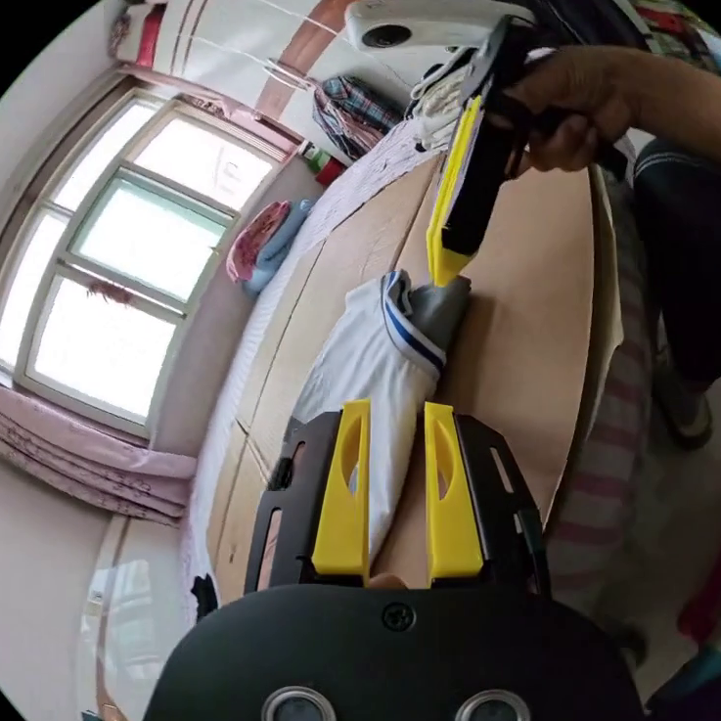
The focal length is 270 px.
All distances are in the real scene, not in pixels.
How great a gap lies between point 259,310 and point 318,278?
1543 mm

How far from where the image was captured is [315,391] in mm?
497

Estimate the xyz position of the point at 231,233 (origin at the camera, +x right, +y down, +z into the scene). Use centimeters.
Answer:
(-158.2, -158.1, 303.8)

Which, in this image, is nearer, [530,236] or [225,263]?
[530,236]

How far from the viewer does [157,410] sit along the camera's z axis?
257.3 cm

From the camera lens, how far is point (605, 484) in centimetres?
19.2

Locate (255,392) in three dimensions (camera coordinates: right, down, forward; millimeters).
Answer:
(-464, 131, 1167)

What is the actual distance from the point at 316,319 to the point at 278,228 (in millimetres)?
2137

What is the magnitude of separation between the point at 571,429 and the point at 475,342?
0.494 feet

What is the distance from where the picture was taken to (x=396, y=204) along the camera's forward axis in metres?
0.697

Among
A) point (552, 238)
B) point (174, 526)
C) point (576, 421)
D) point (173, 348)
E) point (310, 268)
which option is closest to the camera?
point (576, 421)

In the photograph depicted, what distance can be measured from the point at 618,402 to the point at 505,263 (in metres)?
0.217

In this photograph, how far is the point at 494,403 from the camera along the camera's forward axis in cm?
25.2

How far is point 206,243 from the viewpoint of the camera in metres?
3.151

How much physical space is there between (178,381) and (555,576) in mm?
3355

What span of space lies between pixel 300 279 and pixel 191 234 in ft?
9.582

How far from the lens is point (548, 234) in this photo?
10.74 inches

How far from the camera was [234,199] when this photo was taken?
327.4 centimetres

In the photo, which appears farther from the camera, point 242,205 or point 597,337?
point 242,205

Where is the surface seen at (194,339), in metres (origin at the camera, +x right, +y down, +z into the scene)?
(-1.848, -0.281, 2.787)

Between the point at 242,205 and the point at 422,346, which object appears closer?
the point at 422,346

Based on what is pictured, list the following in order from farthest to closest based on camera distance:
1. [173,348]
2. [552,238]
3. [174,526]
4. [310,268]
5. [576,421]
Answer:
[173,348] → [174,526] → [310,268] → [552,238] → [576,421]

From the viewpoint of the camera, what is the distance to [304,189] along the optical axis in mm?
3417
